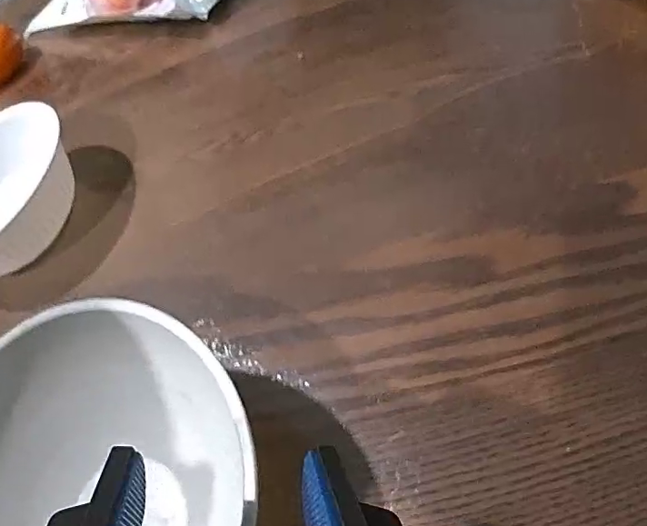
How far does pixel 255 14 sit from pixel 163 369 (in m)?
0.27

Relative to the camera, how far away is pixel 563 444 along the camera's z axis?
0.18m

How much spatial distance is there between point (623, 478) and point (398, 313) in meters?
0.11

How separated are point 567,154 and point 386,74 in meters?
0.11

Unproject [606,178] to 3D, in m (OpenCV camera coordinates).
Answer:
(0.129, -0.040, 0.228)

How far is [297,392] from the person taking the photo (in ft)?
0.69

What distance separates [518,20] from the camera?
0.970 ft

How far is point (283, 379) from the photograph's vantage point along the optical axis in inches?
8.50

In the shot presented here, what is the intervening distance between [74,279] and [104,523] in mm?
216

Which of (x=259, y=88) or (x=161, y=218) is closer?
(x=161, y=218)

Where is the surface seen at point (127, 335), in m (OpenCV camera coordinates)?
(-0.068, 0.025, 0.187)

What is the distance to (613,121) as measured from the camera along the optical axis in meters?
0.24

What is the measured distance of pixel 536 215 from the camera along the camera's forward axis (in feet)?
0.74

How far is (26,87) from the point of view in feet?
1.34

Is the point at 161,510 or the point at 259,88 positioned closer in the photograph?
the point at 161,510

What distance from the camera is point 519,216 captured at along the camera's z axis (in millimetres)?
229

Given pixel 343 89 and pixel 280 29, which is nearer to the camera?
pixel 343 89
